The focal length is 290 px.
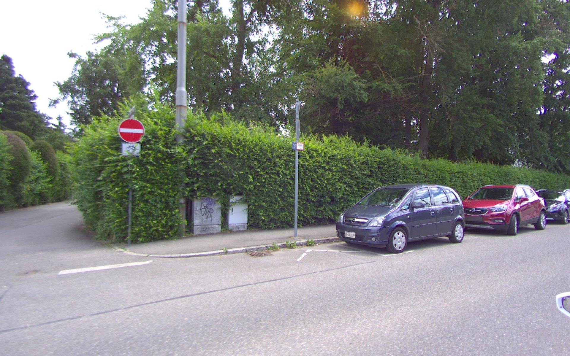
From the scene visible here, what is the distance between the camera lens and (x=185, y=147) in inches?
321

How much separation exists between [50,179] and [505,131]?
29.5 m

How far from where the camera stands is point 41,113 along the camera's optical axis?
37510 mm

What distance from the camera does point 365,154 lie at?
1137 centimetres

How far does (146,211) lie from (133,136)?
1872mm

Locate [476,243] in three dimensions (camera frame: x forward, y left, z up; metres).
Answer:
(7.58, -4.92, -1.57)

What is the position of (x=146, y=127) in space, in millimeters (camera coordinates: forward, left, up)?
(7708, 3704, 1342)

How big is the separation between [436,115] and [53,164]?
81.5ft

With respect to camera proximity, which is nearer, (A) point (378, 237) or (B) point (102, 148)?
(A) point (378, 237)

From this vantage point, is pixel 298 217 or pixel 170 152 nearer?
pixel 170 152

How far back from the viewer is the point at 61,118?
184 ft

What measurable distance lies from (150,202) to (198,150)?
6.04 ft

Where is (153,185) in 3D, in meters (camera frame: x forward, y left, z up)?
(7.71, 3.52, -0.13)

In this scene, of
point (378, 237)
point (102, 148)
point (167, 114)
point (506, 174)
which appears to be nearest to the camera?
point (378, 237)

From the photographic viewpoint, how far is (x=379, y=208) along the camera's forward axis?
6.77m

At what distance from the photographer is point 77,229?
345 inches

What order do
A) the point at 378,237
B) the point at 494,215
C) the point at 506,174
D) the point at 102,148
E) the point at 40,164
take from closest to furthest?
the point at 378,237
the point at 102,148
the point at 494,215
the point at 40,164
the point at 506,174

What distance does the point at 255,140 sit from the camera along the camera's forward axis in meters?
9.12

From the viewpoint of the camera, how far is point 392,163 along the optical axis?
12263 mm

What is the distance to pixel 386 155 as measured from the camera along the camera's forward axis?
12.1 metres

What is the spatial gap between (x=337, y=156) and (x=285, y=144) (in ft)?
7.23

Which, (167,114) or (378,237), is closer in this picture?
(378,237)

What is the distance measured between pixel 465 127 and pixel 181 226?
17.6m
